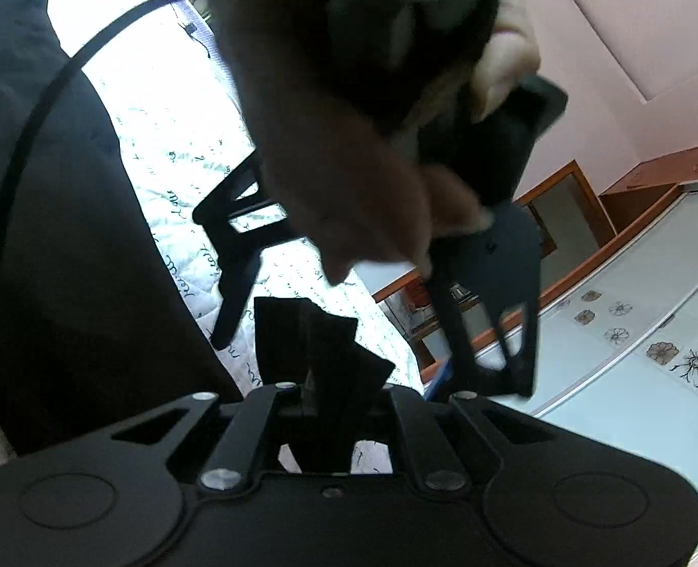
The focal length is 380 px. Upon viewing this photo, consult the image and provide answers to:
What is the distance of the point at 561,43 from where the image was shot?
1.755m

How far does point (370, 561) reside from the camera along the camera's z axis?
40mm

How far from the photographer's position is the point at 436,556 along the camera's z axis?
0.132 ft

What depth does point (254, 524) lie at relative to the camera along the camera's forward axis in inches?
1.81

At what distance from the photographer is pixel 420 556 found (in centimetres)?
4.1

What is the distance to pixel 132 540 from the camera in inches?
1.46

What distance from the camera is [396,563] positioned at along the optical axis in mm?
40

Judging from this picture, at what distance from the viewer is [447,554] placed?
41mm
